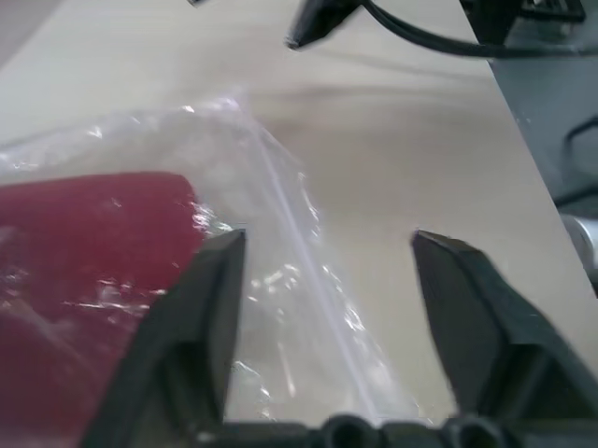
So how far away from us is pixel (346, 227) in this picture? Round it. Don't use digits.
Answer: seven inches
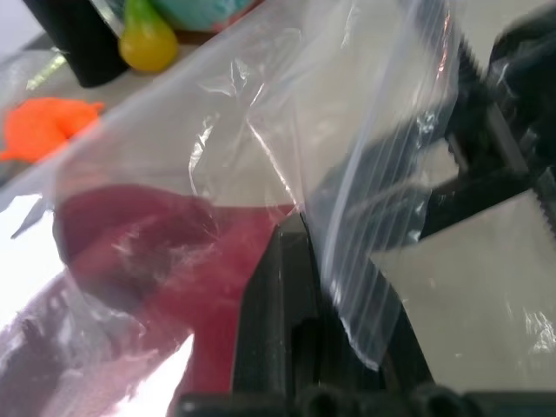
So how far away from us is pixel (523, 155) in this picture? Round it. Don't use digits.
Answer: four inches
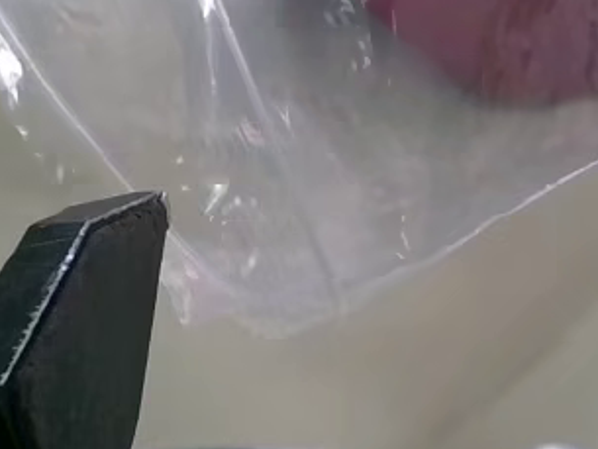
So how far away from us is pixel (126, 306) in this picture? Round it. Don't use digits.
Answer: three inches
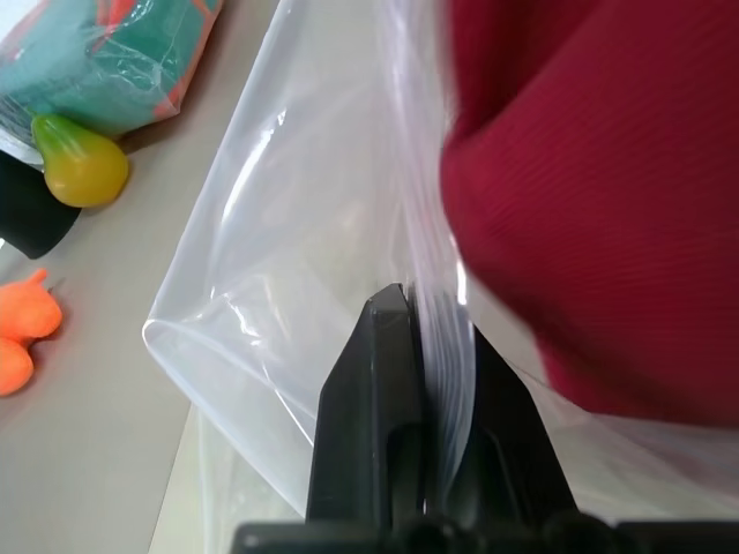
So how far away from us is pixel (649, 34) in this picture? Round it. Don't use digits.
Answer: three inches
